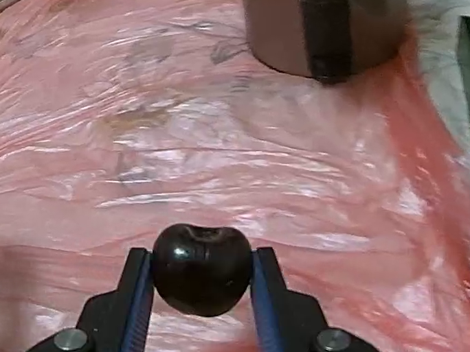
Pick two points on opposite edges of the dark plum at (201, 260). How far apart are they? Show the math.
Real size ≈ 2.5 cm
Edges: (197, 316), (205, 226)
Size in pixels = √((205 − 197)² + (316 − 226)²) = 90 px
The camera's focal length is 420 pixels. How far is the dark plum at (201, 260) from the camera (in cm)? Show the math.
Depth = focal length × real size ÷ size in pixels = 420 × 2.5 ÷ 90 = 11.7 cm
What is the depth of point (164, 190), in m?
0.239
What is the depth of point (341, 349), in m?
0.072
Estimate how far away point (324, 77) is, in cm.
29.7
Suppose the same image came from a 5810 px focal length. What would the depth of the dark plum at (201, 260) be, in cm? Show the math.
Depth = focal length × real size ÷ size in pixels = 5810 × 2.5 ÷ 90 = 161.4 cm
